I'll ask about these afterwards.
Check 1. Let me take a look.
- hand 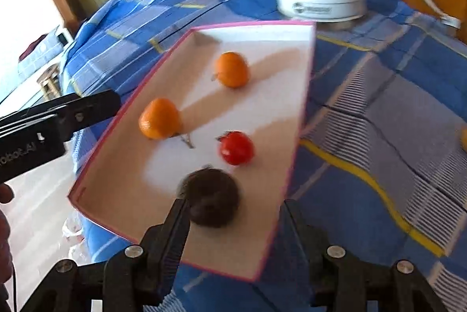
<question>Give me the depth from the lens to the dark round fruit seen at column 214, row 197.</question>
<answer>Somewhere near 16.2 cm.</answer>
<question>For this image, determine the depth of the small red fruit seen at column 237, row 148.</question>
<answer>The depth is 18.9 cm.</answer>
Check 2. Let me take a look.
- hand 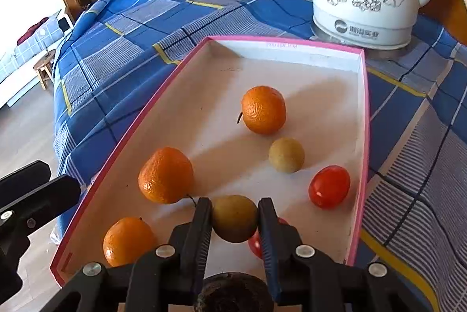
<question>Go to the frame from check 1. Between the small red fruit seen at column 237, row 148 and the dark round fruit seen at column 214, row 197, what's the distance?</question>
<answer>I'd say 4.5 cm.</answer>
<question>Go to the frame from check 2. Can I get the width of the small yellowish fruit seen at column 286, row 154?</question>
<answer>2.6 cm wide.</answer>
